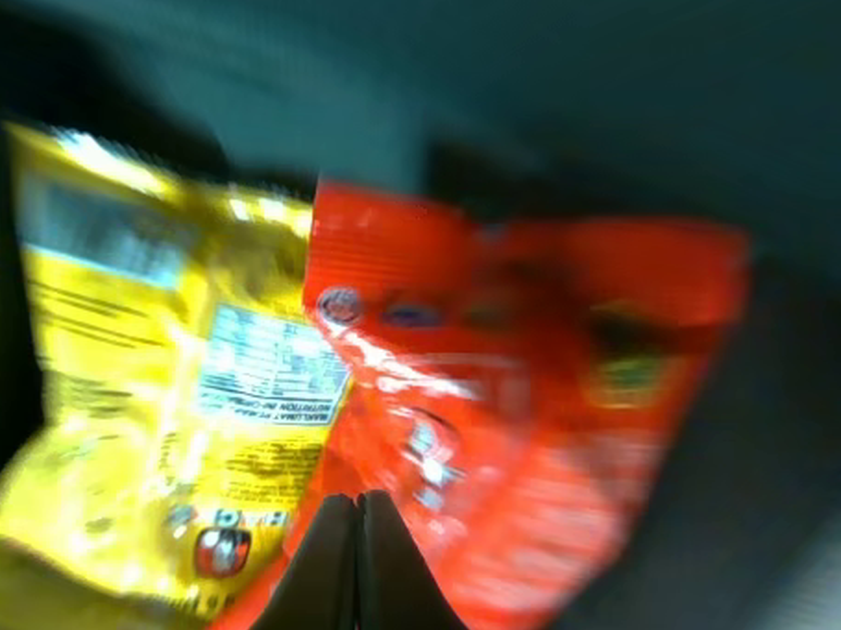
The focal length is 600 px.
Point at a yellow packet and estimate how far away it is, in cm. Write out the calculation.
Location: (150, 492)
Endpoints: (161, 599), (182, 180)
Span in pixels = √((182 - 161)² + (599 - 180)²) = 420 px
True span ≈ 12.4 cm
Depth = focal length · true span / span in pixels = 600 · 12.4 / 420 = 17.7 cm
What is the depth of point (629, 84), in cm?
15.1
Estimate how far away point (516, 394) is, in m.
0.13
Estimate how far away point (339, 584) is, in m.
0.07
